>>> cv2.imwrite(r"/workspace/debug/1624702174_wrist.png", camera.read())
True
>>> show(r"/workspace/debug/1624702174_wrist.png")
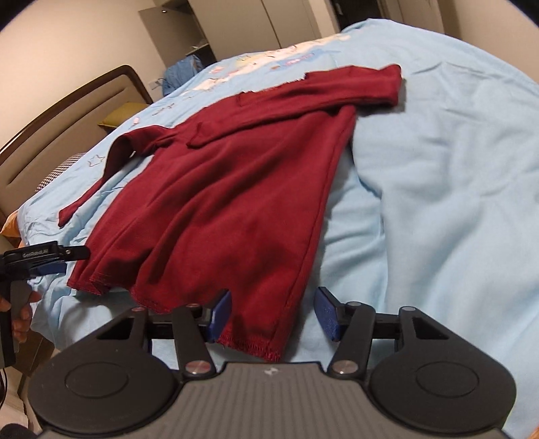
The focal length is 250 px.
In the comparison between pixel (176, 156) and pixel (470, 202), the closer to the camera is pixel (470, 202).
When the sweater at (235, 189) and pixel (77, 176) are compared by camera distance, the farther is pixel (77, 176).
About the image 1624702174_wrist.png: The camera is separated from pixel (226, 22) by 2173 mm.
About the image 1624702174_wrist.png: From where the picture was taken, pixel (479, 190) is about 148 mm away.
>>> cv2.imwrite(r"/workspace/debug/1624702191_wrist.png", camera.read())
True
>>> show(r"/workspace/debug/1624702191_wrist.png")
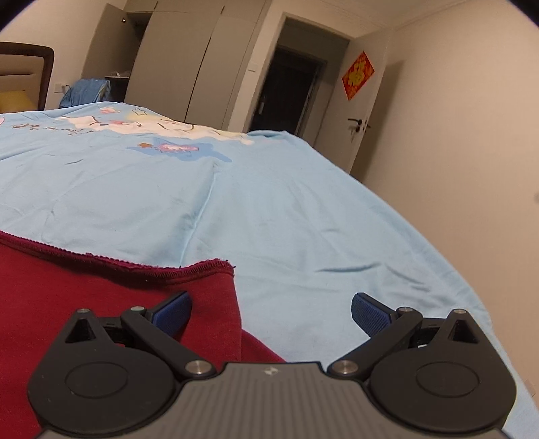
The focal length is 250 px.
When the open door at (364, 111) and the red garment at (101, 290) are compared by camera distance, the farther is the open door.
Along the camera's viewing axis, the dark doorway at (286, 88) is 3798 mm out.
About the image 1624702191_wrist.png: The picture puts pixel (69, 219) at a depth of 210 mm.
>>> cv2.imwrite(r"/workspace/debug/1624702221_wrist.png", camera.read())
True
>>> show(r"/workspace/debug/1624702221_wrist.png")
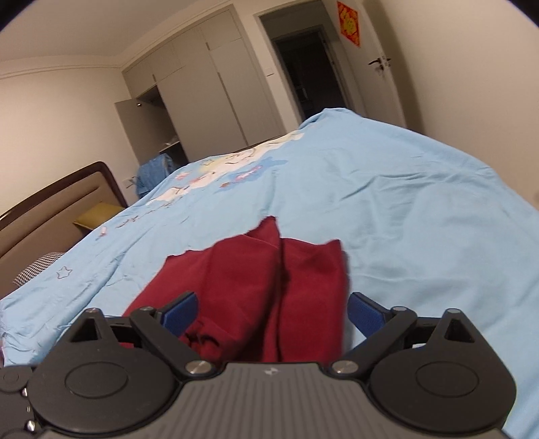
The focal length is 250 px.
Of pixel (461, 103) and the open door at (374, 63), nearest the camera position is pixel (461, 103).
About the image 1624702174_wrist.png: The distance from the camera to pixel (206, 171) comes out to 253 mm.
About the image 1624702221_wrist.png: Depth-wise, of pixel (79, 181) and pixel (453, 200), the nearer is pixel (453, 200).
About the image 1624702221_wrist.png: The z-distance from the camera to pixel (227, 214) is 599 mm.
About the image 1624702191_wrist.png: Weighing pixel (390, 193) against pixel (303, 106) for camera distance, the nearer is pixel (390, 193).
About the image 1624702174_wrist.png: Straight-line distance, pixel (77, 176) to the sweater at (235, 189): 816 mm.
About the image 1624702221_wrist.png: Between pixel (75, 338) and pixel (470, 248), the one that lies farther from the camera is pixel (470, 248).
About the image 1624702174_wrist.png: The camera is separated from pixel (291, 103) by 327 mm.
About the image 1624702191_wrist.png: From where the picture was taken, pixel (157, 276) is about 155 mm away.
